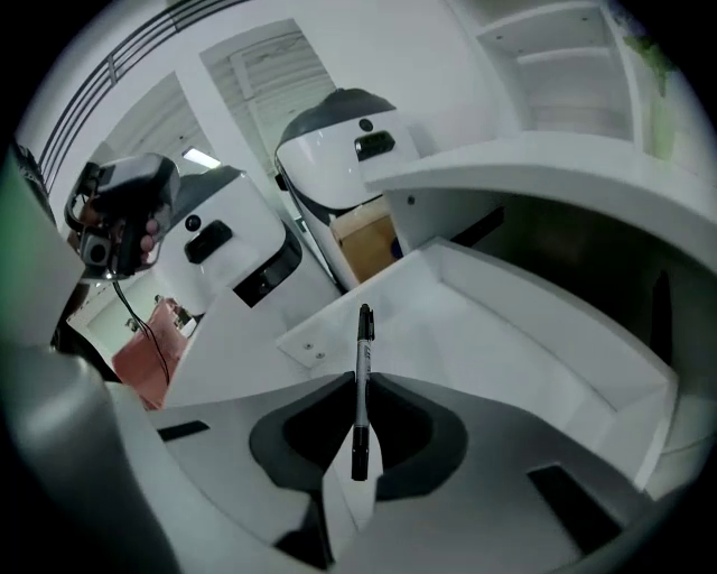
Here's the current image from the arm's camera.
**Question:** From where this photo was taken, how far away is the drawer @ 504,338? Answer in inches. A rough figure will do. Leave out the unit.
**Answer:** 7

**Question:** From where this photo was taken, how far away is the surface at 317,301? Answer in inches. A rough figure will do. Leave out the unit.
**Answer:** 29

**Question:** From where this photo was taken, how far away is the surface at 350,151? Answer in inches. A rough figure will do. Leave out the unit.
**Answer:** 19

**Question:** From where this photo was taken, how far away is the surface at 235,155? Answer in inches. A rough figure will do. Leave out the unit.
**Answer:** 32

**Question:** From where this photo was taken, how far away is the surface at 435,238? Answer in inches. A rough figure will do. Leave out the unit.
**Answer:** 10

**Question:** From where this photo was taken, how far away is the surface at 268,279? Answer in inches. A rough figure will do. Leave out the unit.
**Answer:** 22

